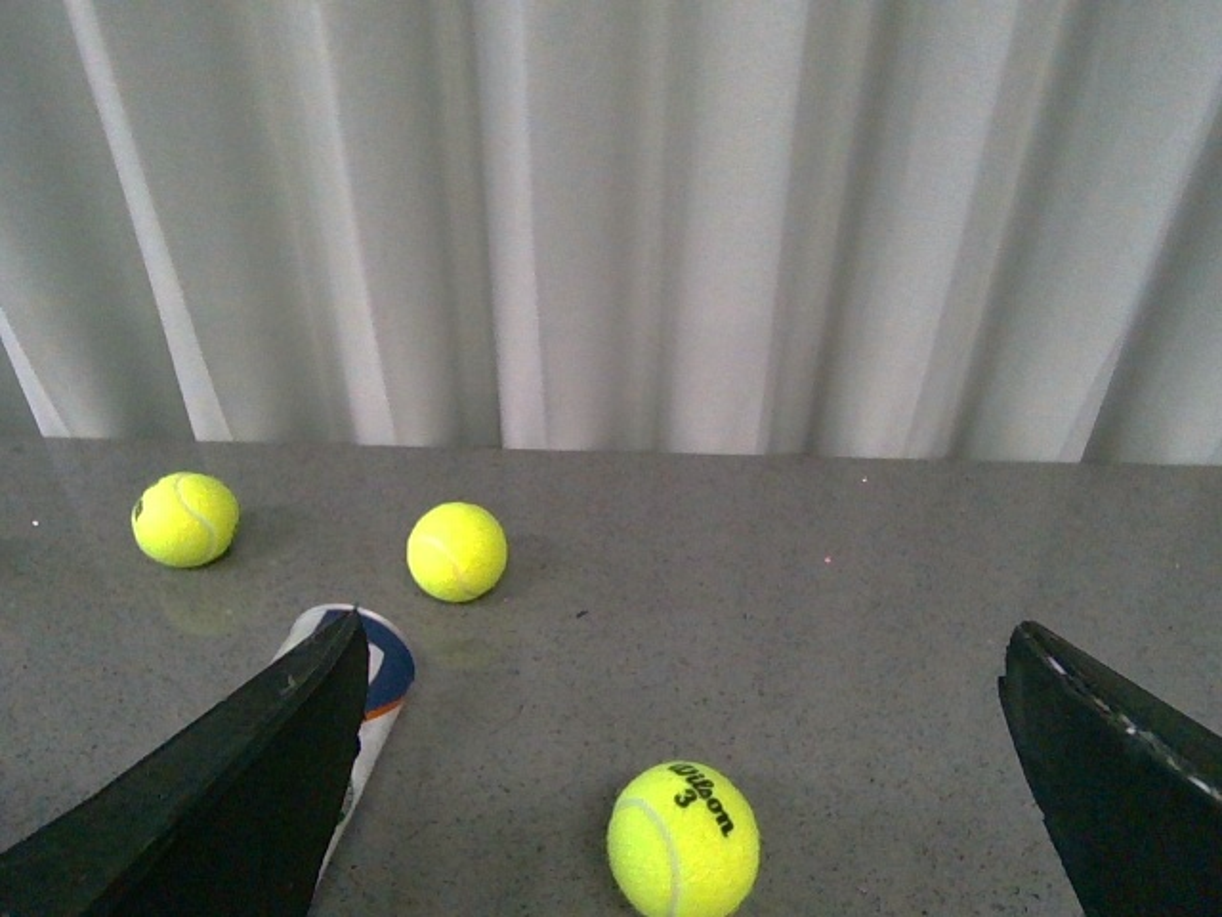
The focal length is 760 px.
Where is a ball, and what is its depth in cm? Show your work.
Location: (680, 837)
Endpoints: (606, 838), (758, 838)
Span in pixels = 758 − 606 = 152 px
Physical span ≈ 6.8 cm
Distance from the camera = focal length × physical span / span in pixels = 760 × 6.8 / 152 = 34.0 cm
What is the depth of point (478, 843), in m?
0.374
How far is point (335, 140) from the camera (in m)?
0.565
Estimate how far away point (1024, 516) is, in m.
0.639
